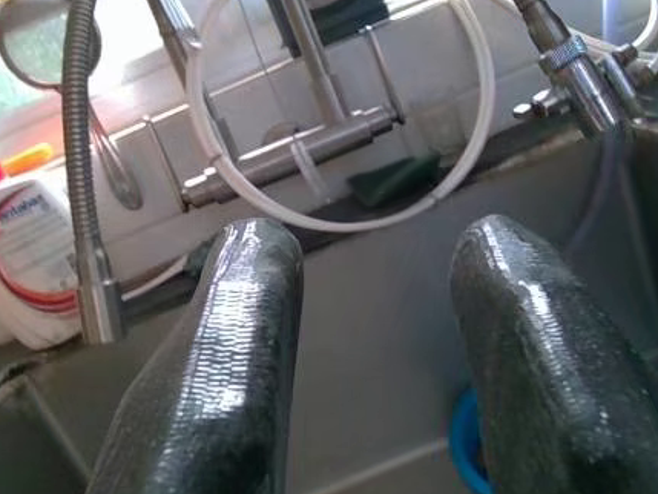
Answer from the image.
Between the spot at pixel (160, 287) and the spot at pixel (526, 304), the lens is nearest to the spot at pixel (526, 304).
From the lens, the spot at pixel (0, 31) is about 46.6 centimeters away.
As for the spot at pixel (517, 339) and the spot at pixel (398, 387), the farther away is the spot at pixel (398, 387).
The camera sees the spot at pixel (473, 106) at a depth of 48.7 centimeters.
By my estimate, the spot at pixel (40, 151) is 52.3 centimeters from the camera.
